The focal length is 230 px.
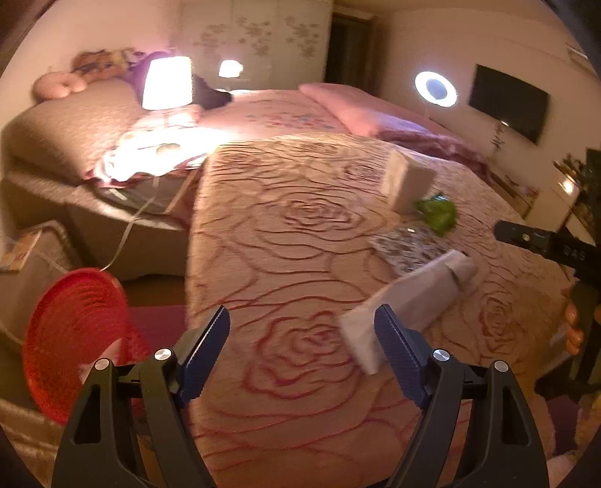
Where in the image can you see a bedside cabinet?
(34,258)

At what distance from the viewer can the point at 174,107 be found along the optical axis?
1.866 feet

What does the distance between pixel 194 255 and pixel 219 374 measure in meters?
0.10

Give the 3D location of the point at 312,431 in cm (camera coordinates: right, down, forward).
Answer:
(0.6, 9.7, 9.6)

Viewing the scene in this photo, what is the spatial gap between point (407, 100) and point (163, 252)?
334.5 cm

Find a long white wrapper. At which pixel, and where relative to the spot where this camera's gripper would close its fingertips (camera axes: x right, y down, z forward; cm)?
[408,300], offset (7.4, -0.1, 1.3)

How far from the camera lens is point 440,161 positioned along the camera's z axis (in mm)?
447

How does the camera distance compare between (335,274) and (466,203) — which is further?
(466,203)

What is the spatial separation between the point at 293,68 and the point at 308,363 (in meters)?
3.85

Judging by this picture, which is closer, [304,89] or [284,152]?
[284,152]

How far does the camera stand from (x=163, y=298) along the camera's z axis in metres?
0.79

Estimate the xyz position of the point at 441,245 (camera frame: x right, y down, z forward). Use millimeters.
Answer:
(149, -5, 215)

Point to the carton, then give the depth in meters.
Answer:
[406,184], 0.226 meters

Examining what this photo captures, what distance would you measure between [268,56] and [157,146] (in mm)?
3063

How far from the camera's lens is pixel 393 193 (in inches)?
9.60

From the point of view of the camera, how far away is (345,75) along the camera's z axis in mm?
3142

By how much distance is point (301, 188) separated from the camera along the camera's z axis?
0.26 m

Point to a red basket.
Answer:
(71, 337)

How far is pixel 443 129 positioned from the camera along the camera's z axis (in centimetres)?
104.9

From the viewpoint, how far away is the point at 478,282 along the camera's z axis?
18.8 cm

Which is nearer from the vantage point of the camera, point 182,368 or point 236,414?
point 182,368
